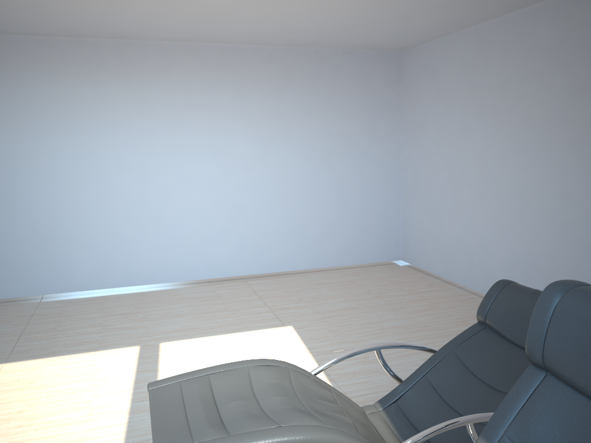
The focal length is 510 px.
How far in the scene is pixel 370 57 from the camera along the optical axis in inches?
267

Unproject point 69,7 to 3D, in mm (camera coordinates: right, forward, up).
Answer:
(-1974, 4471, 1873)

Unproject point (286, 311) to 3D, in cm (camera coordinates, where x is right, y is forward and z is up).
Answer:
(-9, 532, -93)

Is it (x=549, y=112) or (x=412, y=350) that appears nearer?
(x=412, y=350)

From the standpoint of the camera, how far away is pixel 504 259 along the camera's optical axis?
5.28 metres

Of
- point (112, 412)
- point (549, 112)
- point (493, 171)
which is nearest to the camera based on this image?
point (112, 412)

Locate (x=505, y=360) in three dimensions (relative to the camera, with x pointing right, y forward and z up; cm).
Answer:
(101, 247, -67)

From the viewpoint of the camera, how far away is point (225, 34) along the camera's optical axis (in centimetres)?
567

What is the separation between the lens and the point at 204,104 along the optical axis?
6.21m

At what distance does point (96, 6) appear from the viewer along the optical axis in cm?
445

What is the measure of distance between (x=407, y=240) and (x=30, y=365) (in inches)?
191

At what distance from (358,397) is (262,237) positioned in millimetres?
3441

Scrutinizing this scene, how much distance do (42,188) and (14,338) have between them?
183cm

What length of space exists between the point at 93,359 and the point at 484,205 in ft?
13.6

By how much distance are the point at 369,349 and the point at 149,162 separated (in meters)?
4.29

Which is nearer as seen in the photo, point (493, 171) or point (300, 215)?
point (493, 171)

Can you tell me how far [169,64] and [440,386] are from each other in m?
4.91

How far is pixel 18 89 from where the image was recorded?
18.3 feet

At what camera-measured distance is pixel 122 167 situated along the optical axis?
6.02 metres

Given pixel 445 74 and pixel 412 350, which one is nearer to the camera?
pixel 412 350

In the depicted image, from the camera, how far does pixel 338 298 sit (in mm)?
5725

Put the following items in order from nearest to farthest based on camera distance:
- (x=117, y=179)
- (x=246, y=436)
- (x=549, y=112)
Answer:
(x=246, y=436)
(x=549, y=112)
(x=117, y=179)

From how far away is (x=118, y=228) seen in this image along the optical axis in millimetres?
6100
